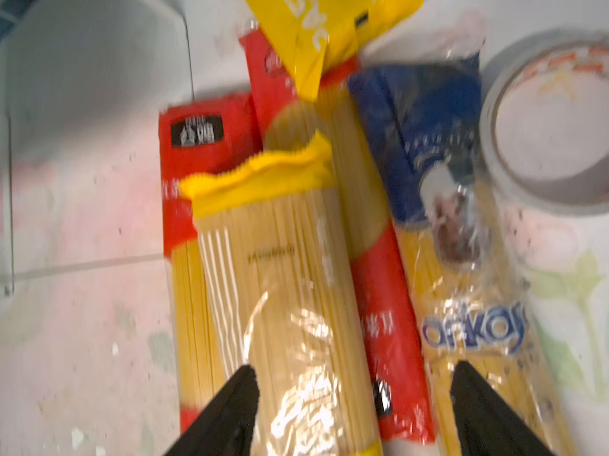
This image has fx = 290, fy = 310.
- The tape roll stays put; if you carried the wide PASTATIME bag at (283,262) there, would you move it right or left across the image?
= right
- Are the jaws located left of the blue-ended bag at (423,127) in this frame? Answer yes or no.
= Yes
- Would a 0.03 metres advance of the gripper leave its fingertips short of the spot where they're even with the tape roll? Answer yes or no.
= Yes
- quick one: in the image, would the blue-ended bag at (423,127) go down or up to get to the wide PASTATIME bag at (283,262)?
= down
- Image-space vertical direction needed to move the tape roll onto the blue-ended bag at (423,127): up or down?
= up
